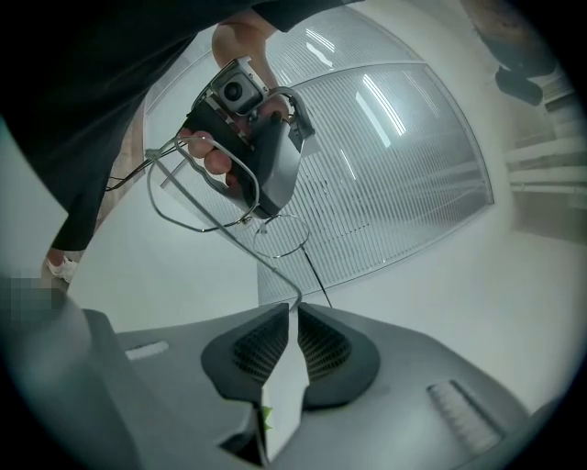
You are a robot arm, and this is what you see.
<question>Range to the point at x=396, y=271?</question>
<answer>0.552m</answer>
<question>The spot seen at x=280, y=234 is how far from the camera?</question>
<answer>0.684m</answer>
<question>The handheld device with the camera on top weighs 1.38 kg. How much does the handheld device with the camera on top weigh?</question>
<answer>1.38 kg</answer>
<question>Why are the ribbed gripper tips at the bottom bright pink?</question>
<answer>They aren't pink; they're black.</answer>
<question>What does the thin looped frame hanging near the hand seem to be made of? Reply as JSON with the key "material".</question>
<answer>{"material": "metal wire"}</answer>
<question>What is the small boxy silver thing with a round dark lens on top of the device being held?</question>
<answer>It looks like a small camera mounted on the handheld device.</answer>
